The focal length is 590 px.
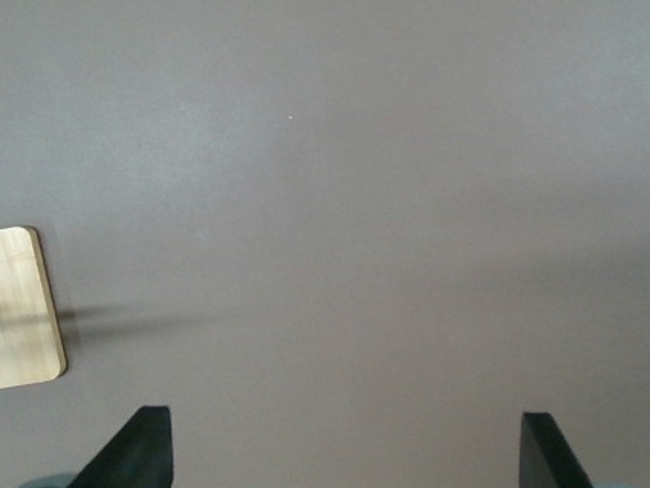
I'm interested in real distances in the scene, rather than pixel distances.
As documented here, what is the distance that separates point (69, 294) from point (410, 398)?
0.368 metres

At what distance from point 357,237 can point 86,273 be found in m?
0.278

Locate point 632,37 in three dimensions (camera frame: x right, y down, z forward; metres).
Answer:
(0.307, -0.207, 0.556)

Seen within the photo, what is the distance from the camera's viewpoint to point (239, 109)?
595 mm

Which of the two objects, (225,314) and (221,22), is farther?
(225,314)

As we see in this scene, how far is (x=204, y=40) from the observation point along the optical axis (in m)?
0.589

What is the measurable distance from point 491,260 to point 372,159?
160mm

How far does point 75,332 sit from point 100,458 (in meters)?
0.555

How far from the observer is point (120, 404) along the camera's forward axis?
0.647 meters

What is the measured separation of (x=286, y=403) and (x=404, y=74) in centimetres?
35.9

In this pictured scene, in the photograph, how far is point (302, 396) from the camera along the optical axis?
2.072 ft

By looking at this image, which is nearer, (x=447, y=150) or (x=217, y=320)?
(x=447, y=150)

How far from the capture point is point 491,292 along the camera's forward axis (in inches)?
23.68

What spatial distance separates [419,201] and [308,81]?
16.3 centimetres

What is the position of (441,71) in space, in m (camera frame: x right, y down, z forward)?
(0.116, -0.172, 0.575)

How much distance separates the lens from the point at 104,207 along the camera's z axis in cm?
62.0

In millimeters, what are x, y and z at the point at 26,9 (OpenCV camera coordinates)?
(-290, -229, 598)

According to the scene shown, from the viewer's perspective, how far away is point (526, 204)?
1.925ft

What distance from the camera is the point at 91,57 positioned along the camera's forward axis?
0.600 m

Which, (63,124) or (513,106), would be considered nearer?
(513,106)

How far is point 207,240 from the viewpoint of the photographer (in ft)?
2.022
